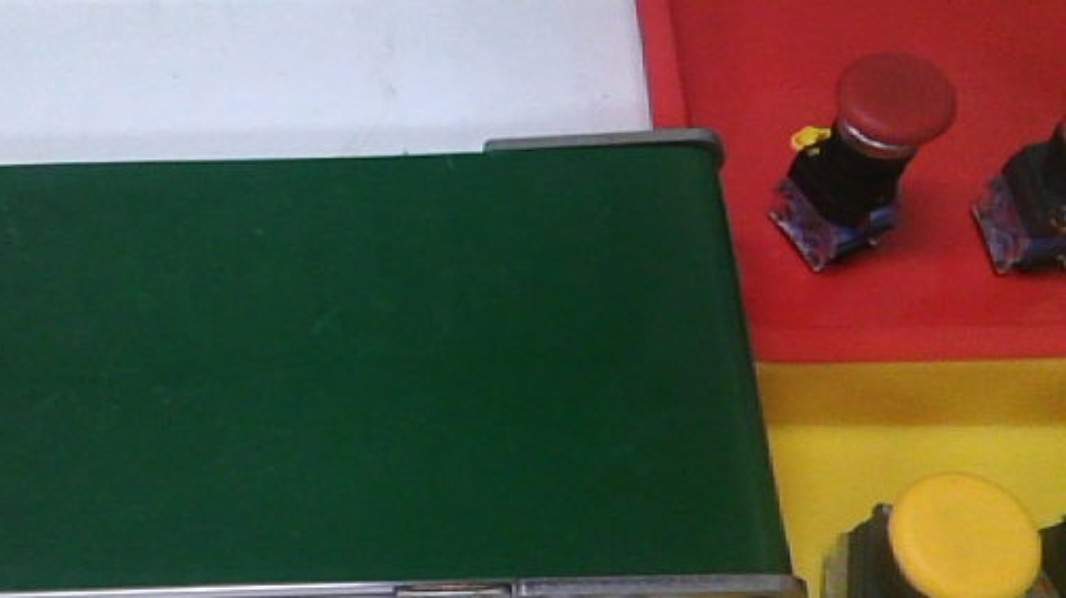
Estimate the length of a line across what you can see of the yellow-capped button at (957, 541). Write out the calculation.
Actual span ≈ 3.8 cm
Endpoints: (890, 541), (1039, 541)
Span in the image = 1039 − 890 = 149 px
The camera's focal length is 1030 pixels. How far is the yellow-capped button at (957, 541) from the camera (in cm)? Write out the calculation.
Depth = focal length × actual span / span in the image = 1030 × 3.8 / 149 = 26.3 cm
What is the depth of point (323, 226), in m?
0.339
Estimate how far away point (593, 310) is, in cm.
32.3
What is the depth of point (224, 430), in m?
0.310
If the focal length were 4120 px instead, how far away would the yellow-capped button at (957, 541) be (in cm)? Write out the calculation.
Depth = focal length × actual span / span in the image = 4120 × 3.8 / 149 = 105.1 cm
